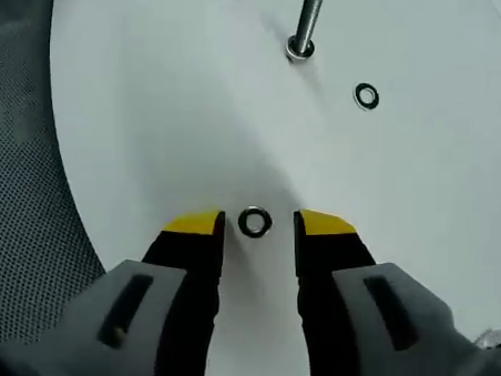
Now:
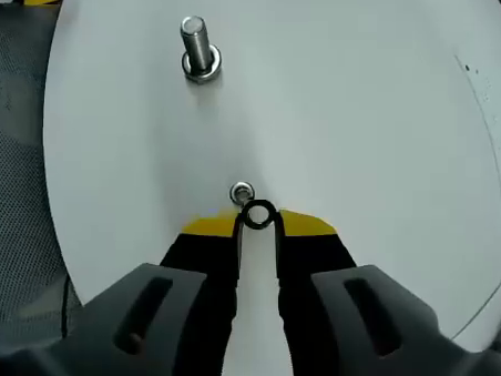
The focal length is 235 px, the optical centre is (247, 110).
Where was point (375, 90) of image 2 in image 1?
out of view
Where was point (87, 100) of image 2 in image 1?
[106, 30]
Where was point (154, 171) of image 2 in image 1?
[203, 61]
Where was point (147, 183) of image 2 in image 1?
[198, 77]
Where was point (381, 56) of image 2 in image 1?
out of view
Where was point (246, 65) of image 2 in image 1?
out of view
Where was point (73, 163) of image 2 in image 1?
[96, 95]
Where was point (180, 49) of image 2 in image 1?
out of view
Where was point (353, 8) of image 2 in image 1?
out of view
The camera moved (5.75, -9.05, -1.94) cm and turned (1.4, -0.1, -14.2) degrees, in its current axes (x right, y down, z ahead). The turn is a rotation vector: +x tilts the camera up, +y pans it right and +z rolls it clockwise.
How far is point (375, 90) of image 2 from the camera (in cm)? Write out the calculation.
Same point in image 1: out of view, so can't triangulate
Depth by eye ≈ 21.8 cm
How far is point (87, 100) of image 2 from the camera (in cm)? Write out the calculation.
Same point in image 1: (106, 30)
Lens distortion: too large to triangulate
Depth by eye ≈ 20.3 cm
